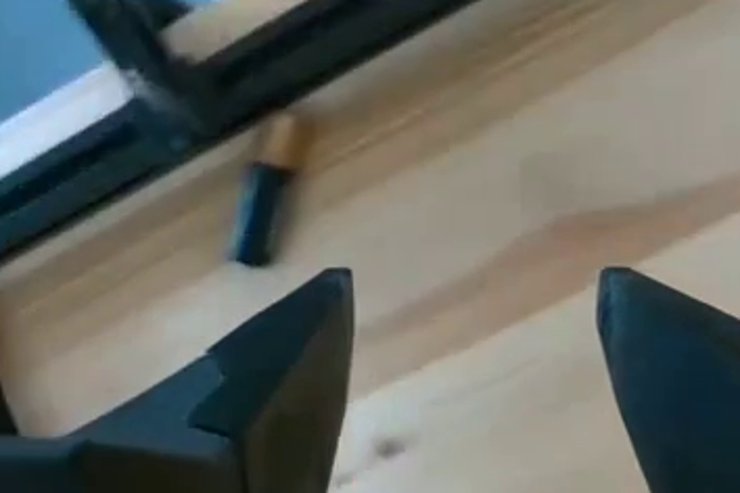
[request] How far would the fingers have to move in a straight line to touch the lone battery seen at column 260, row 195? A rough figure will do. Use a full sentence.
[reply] Measured at the fingertips, my distance to the lone battery seen at column 260, row 195 is 124 millimeters.
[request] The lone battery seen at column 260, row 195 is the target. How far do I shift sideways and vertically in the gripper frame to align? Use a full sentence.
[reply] Aligning the claw with the lone battery seen at column 260, row 195 in the gripper's frame takes 63 millimeters to the left and 22 millimeters down.
